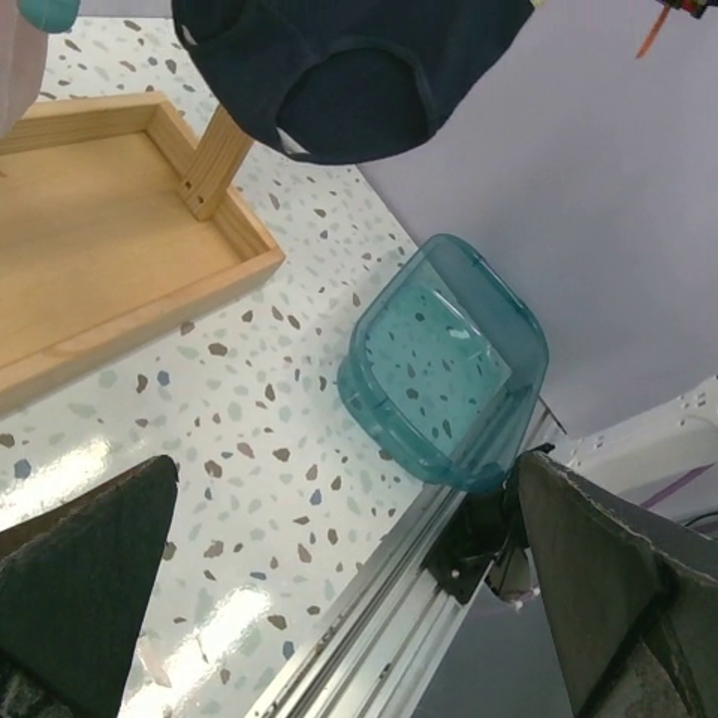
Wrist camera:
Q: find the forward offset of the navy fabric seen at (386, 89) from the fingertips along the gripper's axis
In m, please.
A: I'd say 0.333 metres.
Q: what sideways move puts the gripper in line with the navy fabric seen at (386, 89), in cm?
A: Roughly 1.5 centimetres to the right.
